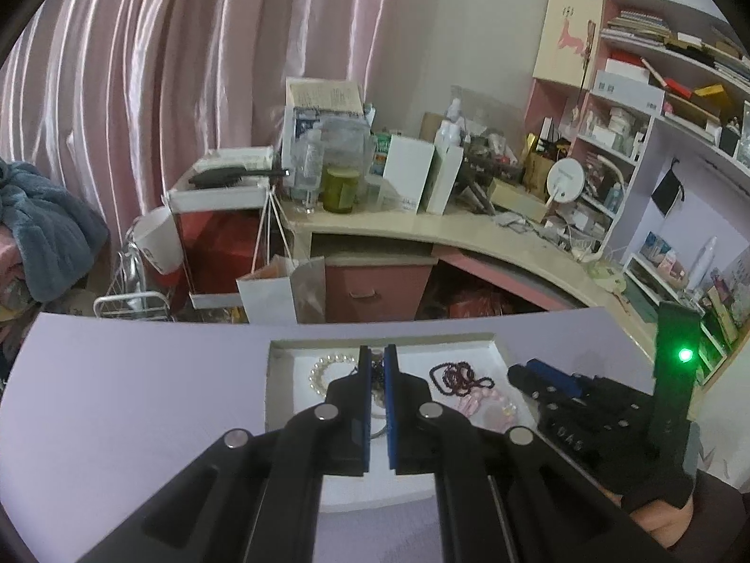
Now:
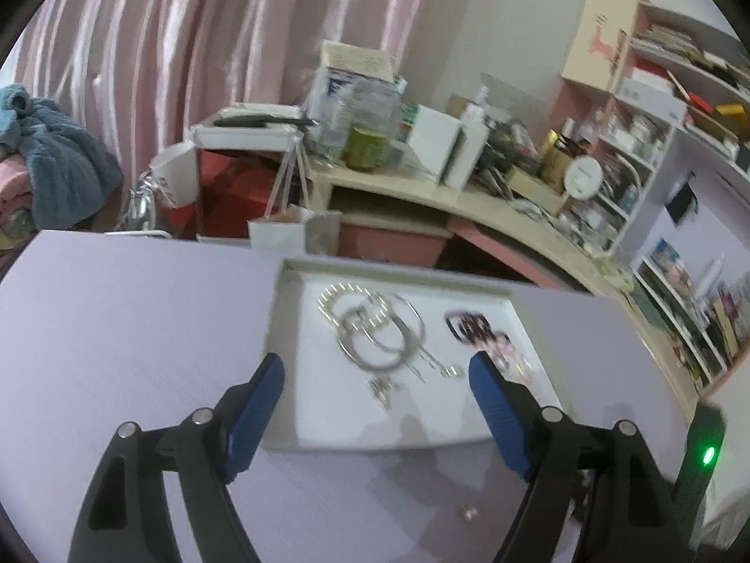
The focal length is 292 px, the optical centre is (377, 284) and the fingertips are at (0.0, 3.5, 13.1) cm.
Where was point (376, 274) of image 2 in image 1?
[358, 341]
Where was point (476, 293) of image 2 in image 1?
[459, 342]
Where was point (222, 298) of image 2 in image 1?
[219, 382]
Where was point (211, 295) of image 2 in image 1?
[209, 380]
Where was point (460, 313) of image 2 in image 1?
[443, 364]
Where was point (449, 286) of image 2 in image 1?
[431, 340]
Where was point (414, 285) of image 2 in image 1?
[396, 344]
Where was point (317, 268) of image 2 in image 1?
[303, 345]
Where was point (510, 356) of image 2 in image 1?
[494, 401]
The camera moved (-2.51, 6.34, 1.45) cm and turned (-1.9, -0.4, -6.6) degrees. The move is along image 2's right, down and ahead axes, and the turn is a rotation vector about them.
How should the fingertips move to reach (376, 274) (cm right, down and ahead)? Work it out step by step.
Same point in image 1: (358, 341)
Lens distortion: small
Corrected for the turn = (358, 341) rotated by (1.9, 0.4, 6.6) degrees = (354, 329)
Shift in y = 329 - 274 = 55 px
Pixels from centre = 329 - 284 = 45 px
Depth = (focal length × move down - pixels from centre × move ahead) / shift = (292 × 6.34 - 45 × 1.45) / 55 = (1851.28 - 65.25) / 55 = 1786.03 / 55 = 32.5 cm
Right of the camera = (x - centre x) × depth / focal length = (376 - 377) × 32.5 / 292 = -0.1 cm
Down from the camera = (y - centre y) × depth / focal length = (274 - 284) × 32.5 / 292 = -1.1 cm
From the fingertips = (right, down, depth) - fingertips = (-0.1, -1.1, 32.5) - (0.0, 3.5, 13.1) = (-0.1, -4.6, 19.4) cm
If I closed now, would that point be between the fingertips? no
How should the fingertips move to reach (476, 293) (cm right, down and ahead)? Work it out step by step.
Same point in image 1: (459, 342)
Lens distortion: small
Corrected for the turn = (459, 342) rotated by (1.9, 0.4, 6.6) degrees = (454, 341)
Shift in y = 341 - 293 = 48 px
Pixels from centre = 341 - 284 = 57 px
Depth = (focal length × move down - pixels from centre × move ahead) / shift = (292 × 6.34 - 57 × 1.45) / 48 = (1851.28 - 82.65) / 48 = 1768.63 / 48 = 36.8 cm
Right of the camera ≈ 13.0 cm
Down from the camera ≈ 1.2 cm
From the fingertips = (right, down, depth) - fingertips = (13.0, 1.2, 36.8) - (0.0, 3.5, 13.1) = (13.0, -2.3, 23.7) cm
If I closed now, would that point be between the fingertips? no
